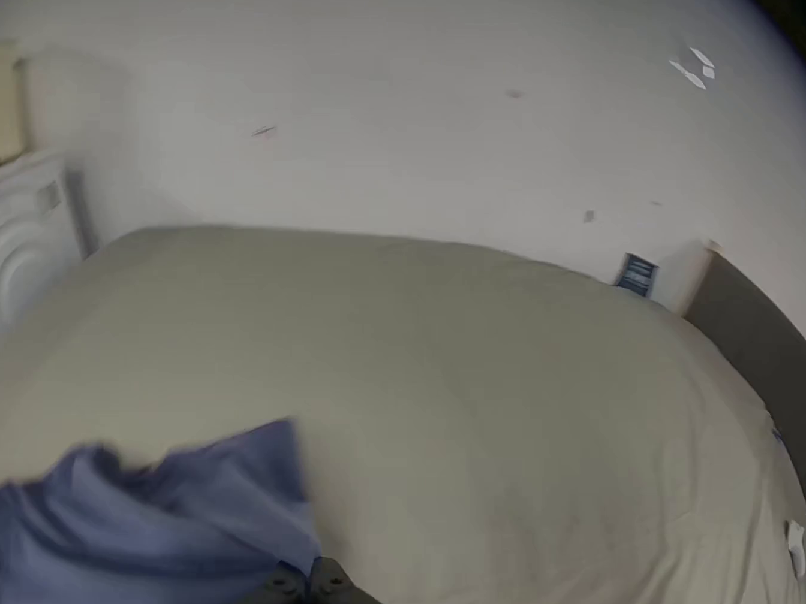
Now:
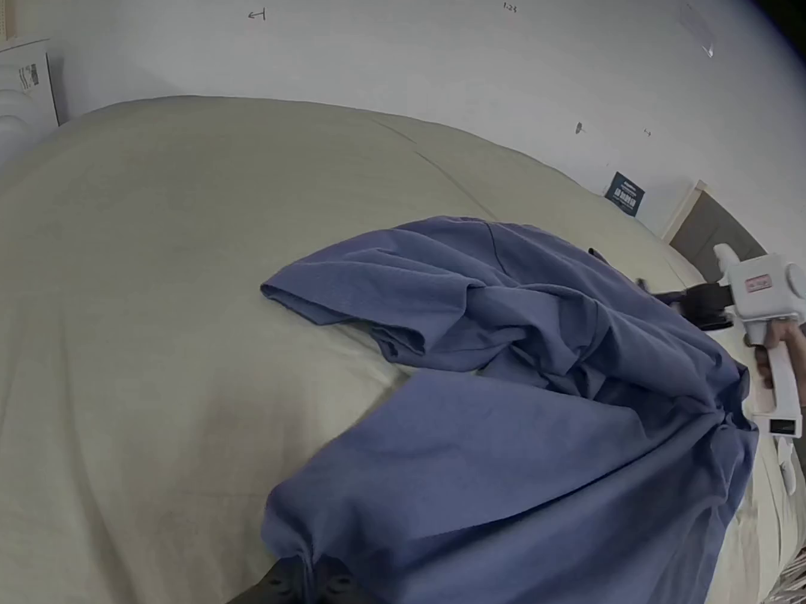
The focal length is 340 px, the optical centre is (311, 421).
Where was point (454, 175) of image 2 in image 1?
[458, 366]
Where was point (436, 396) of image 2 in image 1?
out of view
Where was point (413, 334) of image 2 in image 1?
out of view
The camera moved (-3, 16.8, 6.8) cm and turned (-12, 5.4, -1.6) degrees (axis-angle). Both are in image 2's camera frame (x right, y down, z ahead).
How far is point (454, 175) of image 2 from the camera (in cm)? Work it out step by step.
In image 1: (458, 366)
Lens distortion: too large to triangulate
Estimated depth ≈ 34.7 cm
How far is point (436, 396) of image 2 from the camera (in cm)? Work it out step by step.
In image 1: out of view, so can't triangulate
Estimated depth ≈ 15.1 cm
